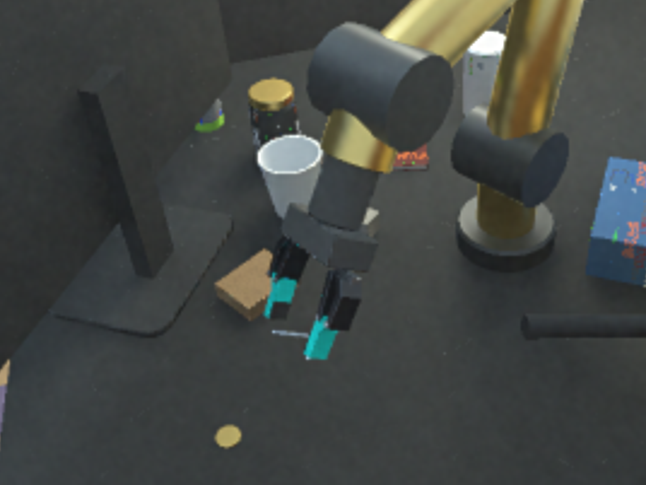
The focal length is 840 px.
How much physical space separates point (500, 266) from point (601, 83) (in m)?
0.457

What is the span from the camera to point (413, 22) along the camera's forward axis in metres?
0.733

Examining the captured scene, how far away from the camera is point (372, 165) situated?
738 mm

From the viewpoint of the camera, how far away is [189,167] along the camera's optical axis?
122.1cm

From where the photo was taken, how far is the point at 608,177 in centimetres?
102.3

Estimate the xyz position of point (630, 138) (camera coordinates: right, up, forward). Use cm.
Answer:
(43.4, 14.8, 117.6)

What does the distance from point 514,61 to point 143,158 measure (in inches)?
16.96

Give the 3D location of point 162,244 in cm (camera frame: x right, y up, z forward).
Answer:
(-19.9, -0.1, 104.5)

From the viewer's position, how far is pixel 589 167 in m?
1.137

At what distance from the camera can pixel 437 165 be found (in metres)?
1.171

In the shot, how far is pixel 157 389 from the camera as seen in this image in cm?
92.5

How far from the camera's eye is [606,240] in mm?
945

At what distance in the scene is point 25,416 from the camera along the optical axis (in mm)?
915

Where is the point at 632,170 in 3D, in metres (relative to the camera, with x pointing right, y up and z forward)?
(0.382, 0.090, 1.029)
